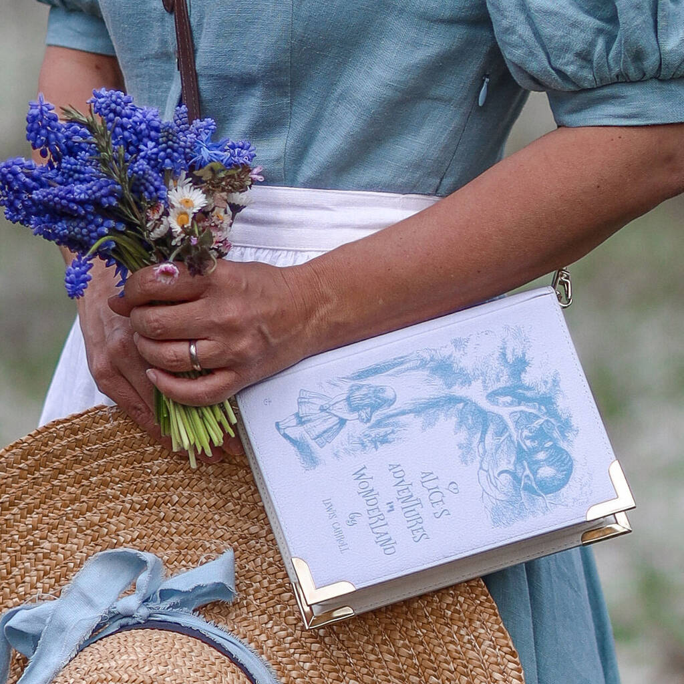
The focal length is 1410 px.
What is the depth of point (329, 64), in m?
0.901
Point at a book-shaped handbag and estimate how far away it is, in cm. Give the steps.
Position in the image: (431, 457)
Endpoints: (264, 503), (596, 407)
Span in the image = sqrt((596 - 264)^2 + (503 - 407)^2) = 346 px
Actual span: about 20.5 cm
Distance from the camera = focal length * actual span / span in the image = 1410 * 20.5 / 346 = 83.5 cm
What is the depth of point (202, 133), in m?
0.819
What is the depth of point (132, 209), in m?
0.806
